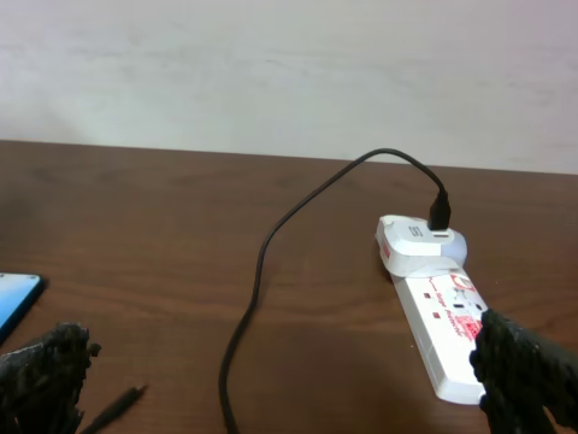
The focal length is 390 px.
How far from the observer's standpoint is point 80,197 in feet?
1.502

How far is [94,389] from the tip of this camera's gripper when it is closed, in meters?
0.216

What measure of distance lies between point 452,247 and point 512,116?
1.166 ft

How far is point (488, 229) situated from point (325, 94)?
285mm

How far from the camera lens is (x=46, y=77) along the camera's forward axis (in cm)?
55.4

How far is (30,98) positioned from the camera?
1.868 feet

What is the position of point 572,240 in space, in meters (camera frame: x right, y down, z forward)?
(0.323, 0.027, 0.457)

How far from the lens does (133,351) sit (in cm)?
28.0

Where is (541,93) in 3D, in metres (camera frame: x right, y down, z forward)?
(0.366, -0.179, 0.578)

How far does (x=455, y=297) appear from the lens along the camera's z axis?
32.1 centimetres

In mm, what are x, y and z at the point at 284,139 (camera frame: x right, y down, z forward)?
(-7, -121, 607)

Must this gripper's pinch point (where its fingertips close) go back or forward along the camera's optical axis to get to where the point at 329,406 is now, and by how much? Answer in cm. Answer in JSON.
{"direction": "forward", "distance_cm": 16.3}

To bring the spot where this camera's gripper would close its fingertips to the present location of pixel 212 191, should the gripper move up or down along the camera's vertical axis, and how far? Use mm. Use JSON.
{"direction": "up", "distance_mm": 67}

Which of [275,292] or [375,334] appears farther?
[275,292]

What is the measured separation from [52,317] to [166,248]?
0.389ft

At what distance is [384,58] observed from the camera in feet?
1.806

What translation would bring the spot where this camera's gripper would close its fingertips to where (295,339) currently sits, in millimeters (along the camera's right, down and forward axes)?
(10, 60, 209)

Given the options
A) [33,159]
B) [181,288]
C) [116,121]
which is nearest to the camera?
[181,288]

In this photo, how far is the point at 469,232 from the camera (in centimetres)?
45.7

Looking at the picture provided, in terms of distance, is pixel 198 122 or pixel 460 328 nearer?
pixel 460 328

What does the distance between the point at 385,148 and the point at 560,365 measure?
55.3cm

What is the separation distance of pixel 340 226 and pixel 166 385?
0.837 feet

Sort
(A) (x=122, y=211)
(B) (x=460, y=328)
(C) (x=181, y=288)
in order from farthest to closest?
1. (A) (x=122, y=211)
2. (C) (x=181, y=288)
3. (B) (x=460, y=328)

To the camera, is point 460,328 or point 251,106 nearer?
point 460,328

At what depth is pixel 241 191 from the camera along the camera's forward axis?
1.639 feet

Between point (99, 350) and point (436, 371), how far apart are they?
0.781 ft

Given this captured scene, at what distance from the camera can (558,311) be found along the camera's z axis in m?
0.354
